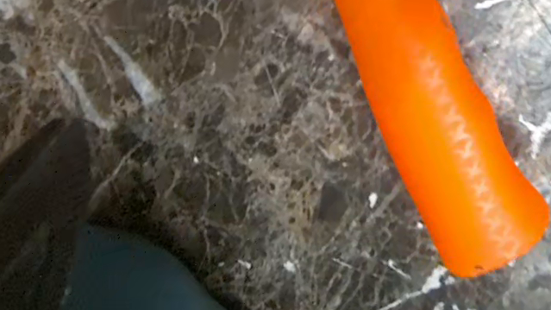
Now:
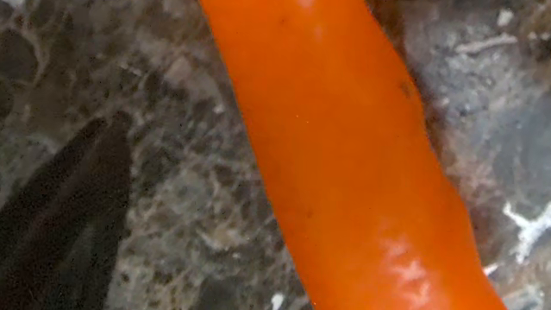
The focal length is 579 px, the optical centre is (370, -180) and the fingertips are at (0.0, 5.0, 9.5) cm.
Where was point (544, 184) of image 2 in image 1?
[542, 98]
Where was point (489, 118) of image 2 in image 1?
[501, 52]
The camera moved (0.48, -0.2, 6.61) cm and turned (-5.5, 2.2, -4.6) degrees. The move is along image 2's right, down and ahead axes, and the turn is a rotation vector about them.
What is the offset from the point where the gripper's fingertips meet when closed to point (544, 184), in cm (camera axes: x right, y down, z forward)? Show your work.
Same point in image 1: (542, 98)
Lens distortion: small
Corrected for the turn = (542, 98) rotated by (5.5, -2.2, 4.6) degrees = (492, 41)
Parallax in y = 41 - 184 = -143 px
Pixels from centre = 41 - (-180) = 221 px
Depth = (focal length * move down - pixels from centre * move ahead) / parallax = (579 * (-0.2) - 221 * 6.61) / (-143) = (-115.8 - 1460.81) / (-143) = -1576.61 / (-143) = 11.0 cm
Right of the camera ≈ 3.3 cm
Down from the camera ≈ 6.5 cm
Offset = (right, down, depth) - fingertips = (3.3, 6.5, 11.0) - (0.0, 5.0, 9.5) = (3.3, 1.5, 1.5) cm
Is that point where the fingertips would close? no
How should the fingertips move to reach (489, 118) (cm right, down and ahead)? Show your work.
Same point in image 1: (501, 52)
Lens distortion: small
Corrected for the turn = (501, 52) rotated by (5.5, -2.2, 4.6) degrees = (458, -3)
Parallax in y = -3 - 118 = -121 px
Pixels from centre = -3 - (-180) = 177 px
Depth = (focal length * move down - pixels from centre * move ahead) / parallax = (579 * (-0.2) - 177 * 6.61) / (-121) = (-115.8 - 1169.97) / (-121) = -1285.77 / (-121) = 10.6 cm
Right of the camera ≈ 2.2 cm
Down from the camera ≈ 5.2 cm
Offset = (right, down, depth) - fingertips = (2.2, 5.2, 10.6) - (0.0, 5.0, 9.5) = (2.2, 0.2, 1.1) cm
Is that point where the fingertips would close? maybe
